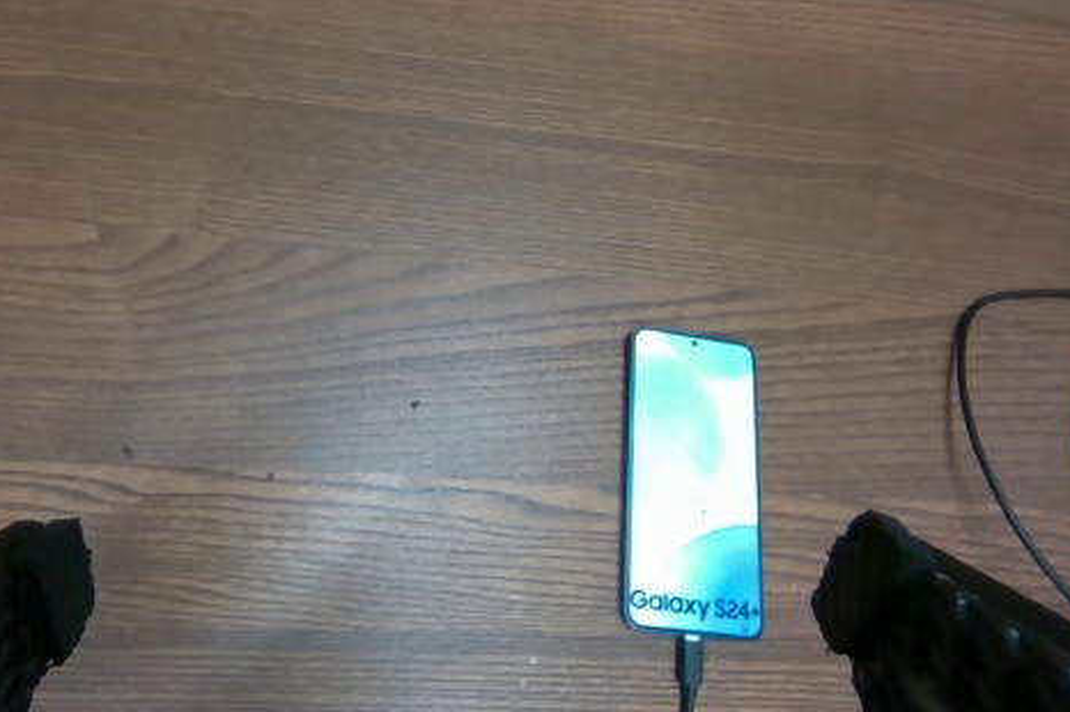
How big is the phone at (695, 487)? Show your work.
Real size ≈ 15.6 cm
Edges: (693, 631), (698, 335)
Size in the image = sqrt((698 - 693)^2 + (631 - 335)^2) = 296 px
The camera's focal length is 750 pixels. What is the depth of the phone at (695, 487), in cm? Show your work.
Depth = focal length * real size / size in the image = 750 * 15.6 / 296 = 39.5 cm
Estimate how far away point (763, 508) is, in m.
0.408
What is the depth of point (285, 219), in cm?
40.7
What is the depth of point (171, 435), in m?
0.361
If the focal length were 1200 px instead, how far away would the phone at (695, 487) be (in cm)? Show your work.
Depth = focal length * real size / size in the image = 1200 * 15.6 / 296 = 63.2 cm
